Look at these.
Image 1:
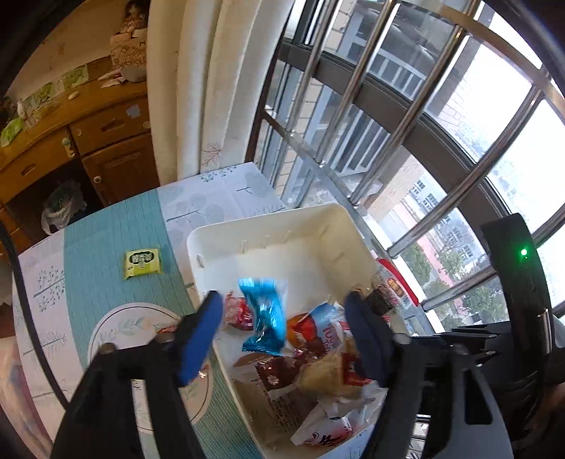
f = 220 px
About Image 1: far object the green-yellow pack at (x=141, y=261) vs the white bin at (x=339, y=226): the white bin
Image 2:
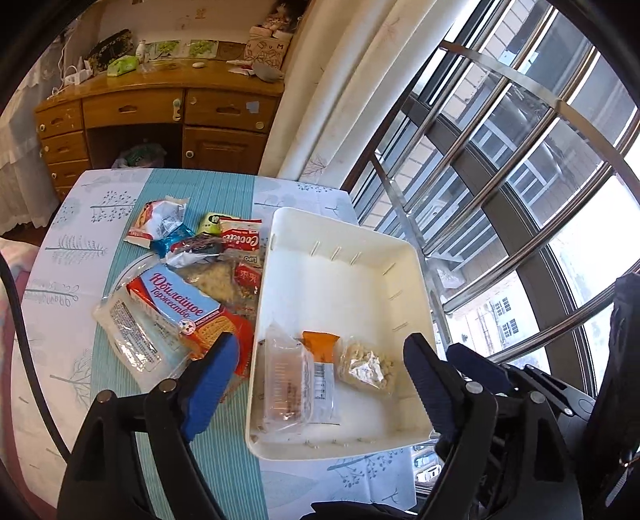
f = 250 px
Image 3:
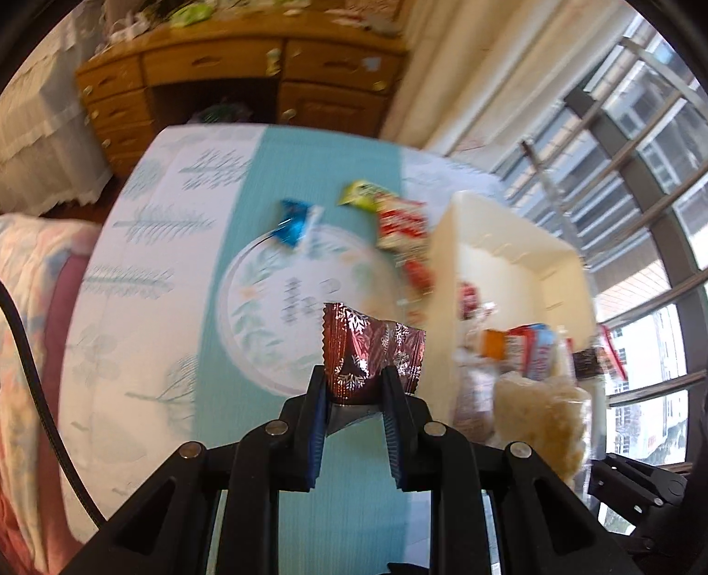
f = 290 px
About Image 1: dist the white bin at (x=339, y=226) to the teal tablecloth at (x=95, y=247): 17.3in
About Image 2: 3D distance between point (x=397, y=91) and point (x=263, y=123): 24.2in
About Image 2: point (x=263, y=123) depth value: 30.5in
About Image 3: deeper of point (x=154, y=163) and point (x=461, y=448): point (x=154, y=163)
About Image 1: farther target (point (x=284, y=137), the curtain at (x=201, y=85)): point (x=284, y=137)
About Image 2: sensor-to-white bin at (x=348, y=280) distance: 16.9in
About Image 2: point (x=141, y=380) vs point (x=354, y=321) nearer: point (x=141, y=380)
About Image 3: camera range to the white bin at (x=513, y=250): 14.9in
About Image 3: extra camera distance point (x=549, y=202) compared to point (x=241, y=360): 7.5in
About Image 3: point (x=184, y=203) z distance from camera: 12.7in
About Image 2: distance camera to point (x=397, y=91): 12.6in
